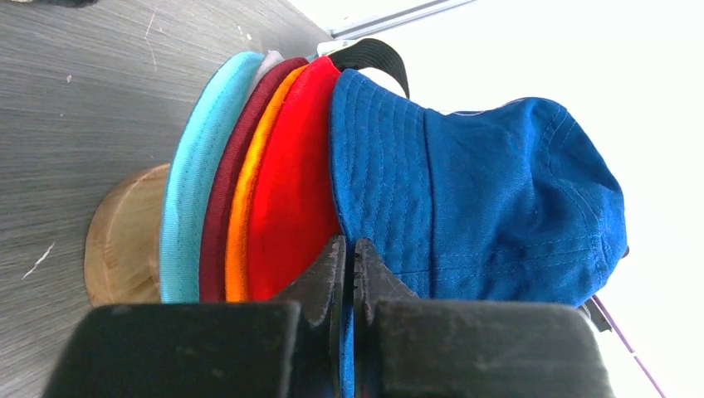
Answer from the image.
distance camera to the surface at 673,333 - 0.712 meters
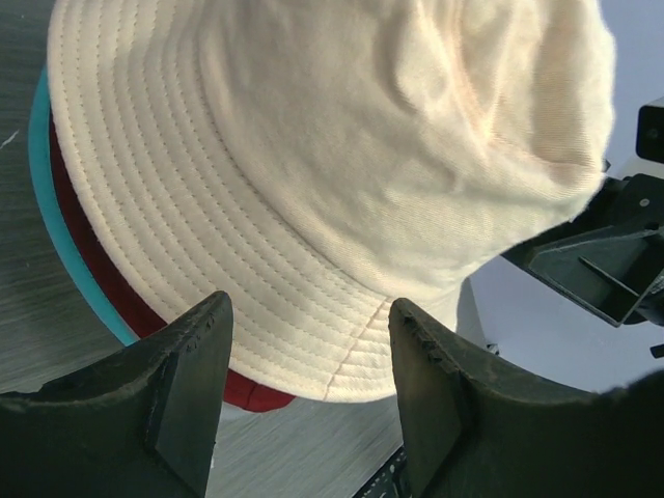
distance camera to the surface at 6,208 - 0.269 meters
